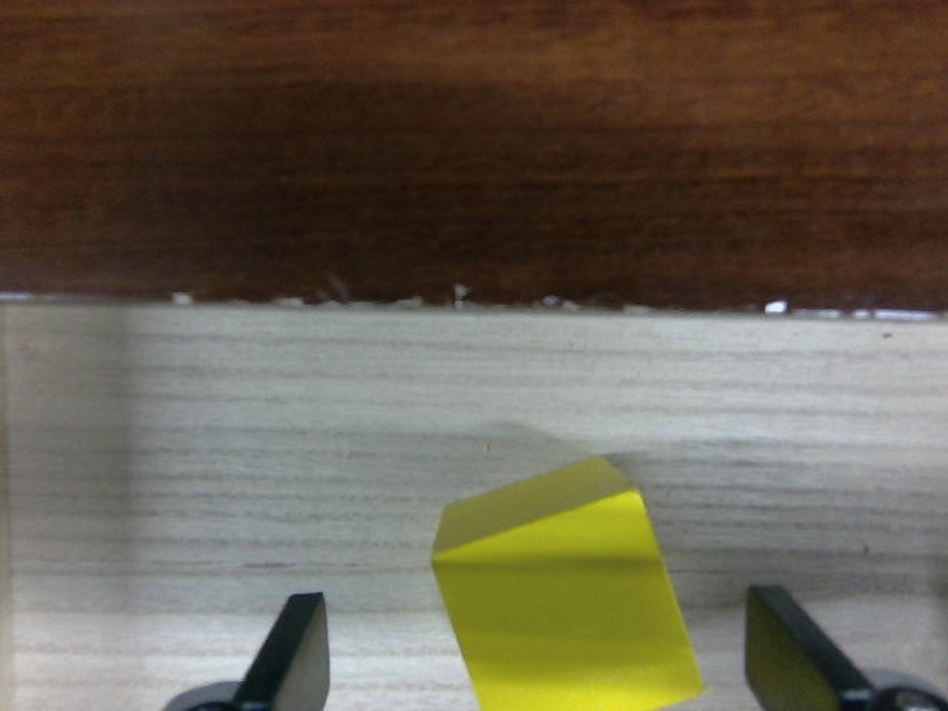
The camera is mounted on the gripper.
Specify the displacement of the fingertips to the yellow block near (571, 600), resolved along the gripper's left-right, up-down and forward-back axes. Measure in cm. Right by 0.7 cm, up by 1.0 cm, back by 1.9 cm
